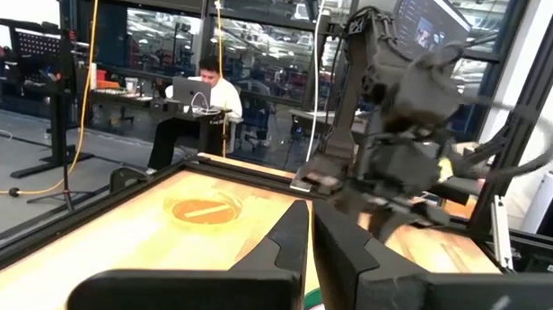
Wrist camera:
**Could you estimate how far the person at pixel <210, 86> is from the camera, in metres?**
2.164 metres

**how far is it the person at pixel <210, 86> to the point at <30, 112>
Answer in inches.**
108.3 inches

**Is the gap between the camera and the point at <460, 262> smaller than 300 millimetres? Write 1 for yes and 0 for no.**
0

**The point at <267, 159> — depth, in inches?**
138.5 inches

